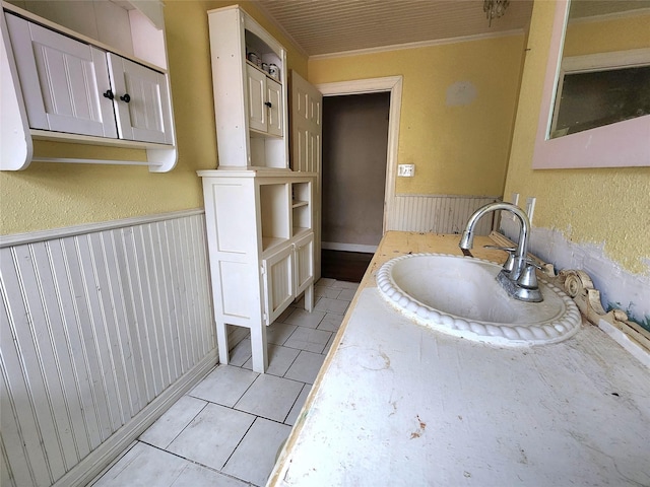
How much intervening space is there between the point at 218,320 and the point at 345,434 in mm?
1504

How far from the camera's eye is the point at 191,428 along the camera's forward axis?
4.24 feet

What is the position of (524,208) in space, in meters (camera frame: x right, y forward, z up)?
(0.82, 1.13, 0.14)

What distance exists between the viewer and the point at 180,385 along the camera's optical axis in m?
1.46

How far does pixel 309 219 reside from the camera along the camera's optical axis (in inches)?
89.7

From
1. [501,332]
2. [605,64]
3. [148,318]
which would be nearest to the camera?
[501,332]

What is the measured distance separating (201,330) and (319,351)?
760 millimetres

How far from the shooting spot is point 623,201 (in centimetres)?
61

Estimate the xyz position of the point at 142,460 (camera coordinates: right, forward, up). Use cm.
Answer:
(-75, 114, -90)

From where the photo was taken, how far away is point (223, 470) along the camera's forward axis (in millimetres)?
1113

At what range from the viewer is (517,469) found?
0.31 m

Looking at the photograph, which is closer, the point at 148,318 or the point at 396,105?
the point at 148,318

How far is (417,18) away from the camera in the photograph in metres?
2.04

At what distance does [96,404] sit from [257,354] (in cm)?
75

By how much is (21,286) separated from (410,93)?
2.83 meters

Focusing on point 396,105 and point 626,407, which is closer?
point 626,407

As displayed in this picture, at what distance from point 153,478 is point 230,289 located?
0.85 metres

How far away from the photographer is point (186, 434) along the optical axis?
4.14ft

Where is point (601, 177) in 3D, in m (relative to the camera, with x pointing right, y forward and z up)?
(0.68, 0.68, 0.16)

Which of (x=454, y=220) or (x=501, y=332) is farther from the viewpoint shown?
(x=454, y=220)

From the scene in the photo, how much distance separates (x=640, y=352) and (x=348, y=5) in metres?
2.31

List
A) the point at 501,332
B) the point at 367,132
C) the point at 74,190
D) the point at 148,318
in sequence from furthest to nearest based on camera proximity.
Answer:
the point at 367,132 > the point at 148,318 > the point at 74,190 > the point at 501,332

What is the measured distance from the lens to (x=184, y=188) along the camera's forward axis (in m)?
1.42
